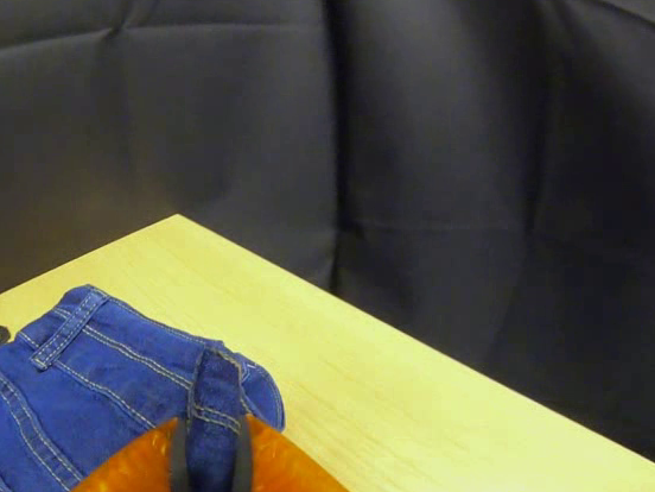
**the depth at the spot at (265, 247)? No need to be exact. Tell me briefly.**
About 51 cm from the camera.

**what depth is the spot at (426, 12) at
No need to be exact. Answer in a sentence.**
It's about 39 cm away.

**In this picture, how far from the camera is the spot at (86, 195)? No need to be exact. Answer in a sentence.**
The spot at (86, 195) sits about 28 cm away.

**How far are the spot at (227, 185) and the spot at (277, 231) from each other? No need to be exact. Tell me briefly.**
roughly 12 cm

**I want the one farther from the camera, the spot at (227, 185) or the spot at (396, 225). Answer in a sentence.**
The spot at (396, 225) lies farther out.

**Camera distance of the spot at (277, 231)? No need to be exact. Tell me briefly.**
Around 51 cm.

